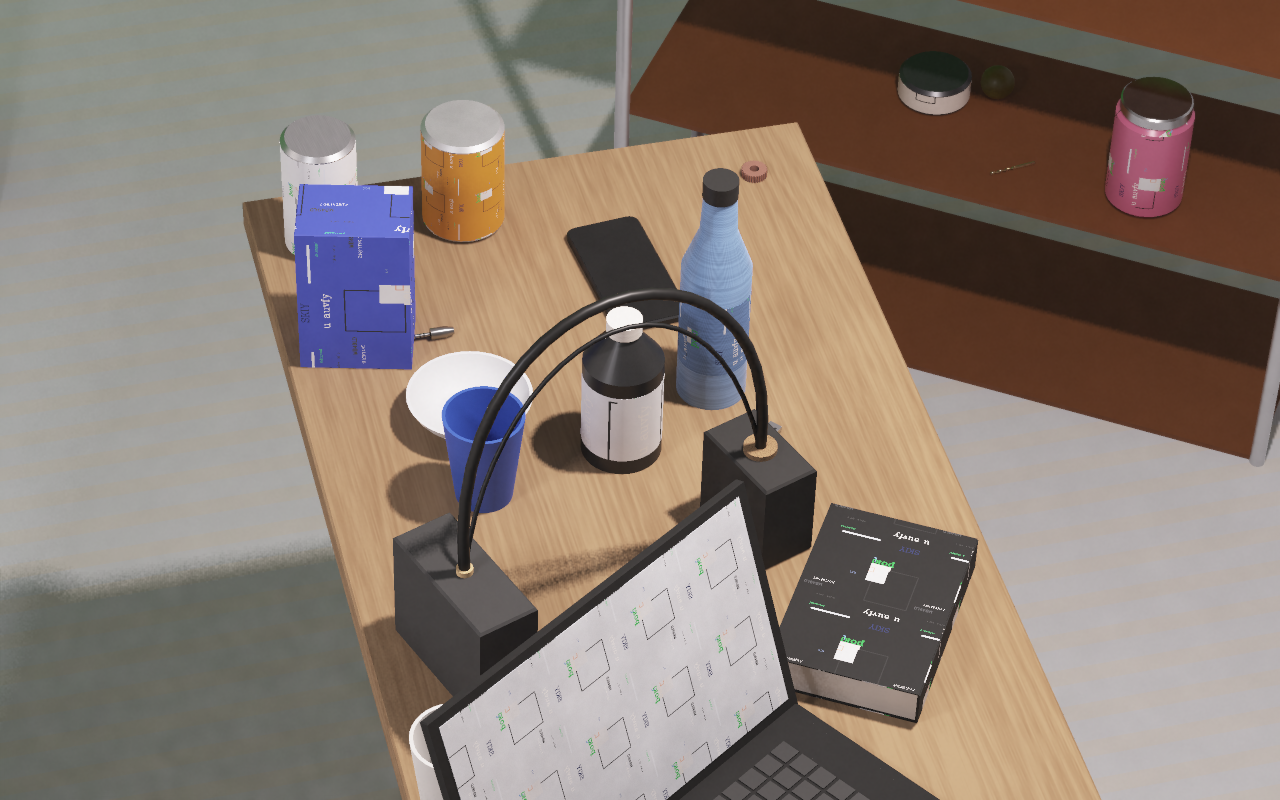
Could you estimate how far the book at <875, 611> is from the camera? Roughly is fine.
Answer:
approx. 3.0 m
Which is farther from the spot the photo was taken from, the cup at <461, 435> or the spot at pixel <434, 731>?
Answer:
the cup at <461, 435>
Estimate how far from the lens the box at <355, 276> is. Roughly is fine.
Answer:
approx. 3.2 m
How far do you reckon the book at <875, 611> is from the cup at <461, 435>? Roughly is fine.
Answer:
approx. 0.4 m
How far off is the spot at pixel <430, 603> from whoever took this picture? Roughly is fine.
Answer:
approx. 3.0 m
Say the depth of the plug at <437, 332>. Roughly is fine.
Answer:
approx. 3.3 m
